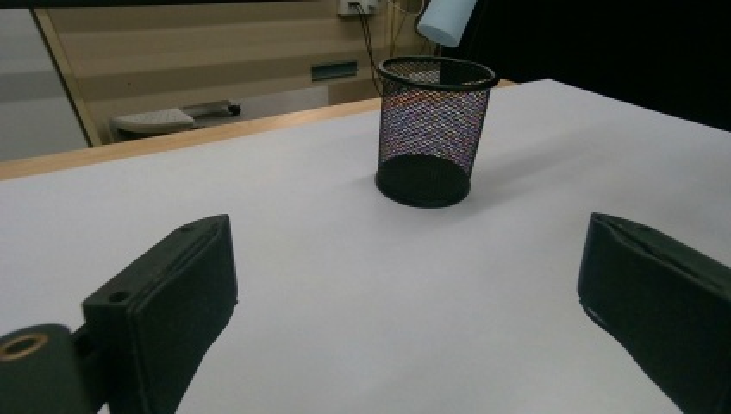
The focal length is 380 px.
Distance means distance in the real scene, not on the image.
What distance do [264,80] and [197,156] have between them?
3.772 ft

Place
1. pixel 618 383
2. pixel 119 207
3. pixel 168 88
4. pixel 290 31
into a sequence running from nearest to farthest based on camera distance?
pixel 618 383 → pixel 119 207 → pixel 168 88 → pixel 290 31

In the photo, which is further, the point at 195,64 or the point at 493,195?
the point at 195,64

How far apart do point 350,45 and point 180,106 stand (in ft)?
2.254

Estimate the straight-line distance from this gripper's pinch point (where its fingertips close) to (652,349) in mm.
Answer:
65

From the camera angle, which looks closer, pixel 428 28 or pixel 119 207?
pixel 428 28

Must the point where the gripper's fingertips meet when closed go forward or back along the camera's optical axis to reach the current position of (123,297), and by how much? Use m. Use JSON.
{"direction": "back", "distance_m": 0.055}

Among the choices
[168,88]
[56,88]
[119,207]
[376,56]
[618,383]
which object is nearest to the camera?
[618,383]

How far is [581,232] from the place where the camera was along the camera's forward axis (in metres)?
0.280

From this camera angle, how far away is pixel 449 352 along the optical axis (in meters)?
0.190

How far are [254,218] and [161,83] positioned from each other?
119.9cm

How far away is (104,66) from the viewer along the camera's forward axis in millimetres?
1124

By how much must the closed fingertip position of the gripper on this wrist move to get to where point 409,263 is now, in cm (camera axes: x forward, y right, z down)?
(13.2, 1.9, 2.9)

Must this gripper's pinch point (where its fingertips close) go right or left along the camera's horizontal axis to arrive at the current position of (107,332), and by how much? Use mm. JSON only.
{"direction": "left", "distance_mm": 48}

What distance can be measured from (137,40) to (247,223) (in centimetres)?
117.4

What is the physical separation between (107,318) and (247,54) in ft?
4.714

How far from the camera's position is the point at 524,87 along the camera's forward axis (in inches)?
23.23

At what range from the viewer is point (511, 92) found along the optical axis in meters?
0.566

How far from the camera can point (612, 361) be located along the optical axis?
0.189m

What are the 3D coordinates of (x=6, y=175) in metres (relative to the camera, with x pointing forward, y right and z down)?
(0.356, -0.344, -0.031)

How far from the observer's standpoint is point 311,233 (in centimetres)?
26.8

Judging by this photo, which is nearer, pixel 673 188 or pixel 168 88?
pixel 673 188

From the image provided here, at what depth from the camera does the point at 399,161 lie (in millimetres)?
293

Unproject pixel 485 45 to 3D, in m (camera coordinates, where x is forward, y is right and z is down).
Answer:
(1.325, 0.424, -0.574)

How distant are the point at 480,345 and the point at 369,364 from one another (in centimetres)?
5.9

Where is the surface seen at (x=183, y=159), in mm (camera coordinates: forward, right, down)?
(356, -174, -46)

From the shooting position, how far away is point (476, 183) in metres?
0.334
